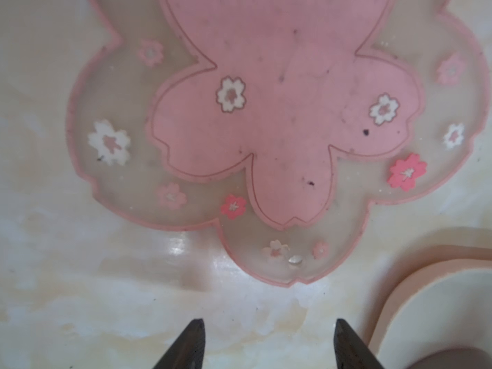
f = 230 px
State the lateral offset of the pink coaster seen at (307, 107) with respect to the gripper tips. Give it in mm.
Right: 14 mm

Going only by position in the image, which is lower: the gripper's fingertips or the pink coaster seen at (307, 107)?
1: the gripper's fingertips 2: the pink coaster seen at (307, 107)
1: the gripper's fingertips

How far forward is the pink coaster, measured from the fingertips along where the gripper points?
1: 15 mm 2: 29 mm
2: 29 mm

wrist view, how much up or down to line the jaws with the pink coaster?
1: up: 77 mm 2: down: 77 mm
1: up: 77 mm

